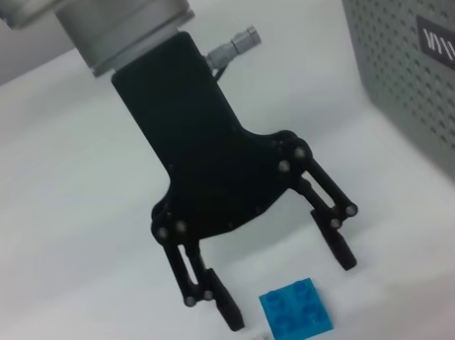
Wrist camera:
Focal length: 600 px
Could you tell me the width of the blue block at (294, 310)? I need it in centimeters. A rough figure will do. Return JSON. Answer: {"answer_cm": 3}
